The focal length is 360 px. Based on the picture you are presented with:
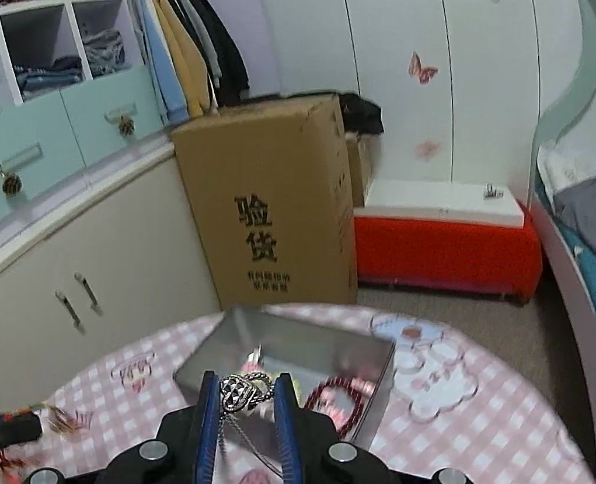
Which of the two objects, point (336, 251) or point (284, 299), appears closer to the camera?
point (336, 251)

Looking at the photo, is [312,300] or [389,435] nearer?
[389,435]

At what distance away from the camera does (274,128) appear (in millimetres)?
879

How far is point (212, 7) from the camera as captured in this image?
1.237 m

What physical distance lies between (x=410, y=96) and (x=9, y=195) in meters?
1.429

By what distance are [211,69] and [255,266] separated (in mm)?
757

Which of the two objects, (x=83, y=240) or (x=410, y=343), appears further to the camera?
(x=83, y=240)

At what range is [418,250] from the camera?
131.3 centimetres

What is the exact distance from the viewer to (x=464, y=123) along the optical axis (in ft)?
4.405

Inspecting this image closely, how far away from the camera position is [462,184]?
1.440m

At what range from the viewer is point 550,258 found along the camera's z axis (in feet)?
3.558

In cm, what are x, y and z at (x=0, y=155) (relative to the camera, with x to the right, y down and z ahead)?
(-64.6, -22.7, 59.0)

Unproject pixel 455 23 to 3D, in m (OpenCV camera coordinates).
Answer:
(0.648, -0.882, 1.141)

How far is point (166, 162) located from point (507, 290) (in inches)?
52.05

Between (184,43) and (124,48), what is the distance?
206 mm

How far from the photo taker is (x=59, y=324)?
0.666 meters

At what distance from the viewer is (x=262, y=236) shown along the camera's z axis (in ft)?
3.511

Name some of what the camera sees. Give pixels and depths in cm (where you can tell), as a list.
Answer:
- tall cardboard box (275,206): 100.8 cm
- red bead bracelet (334,399)
- open metal tin (383,381): 22.6 cm
- red bench (445,247): 126.9 cm
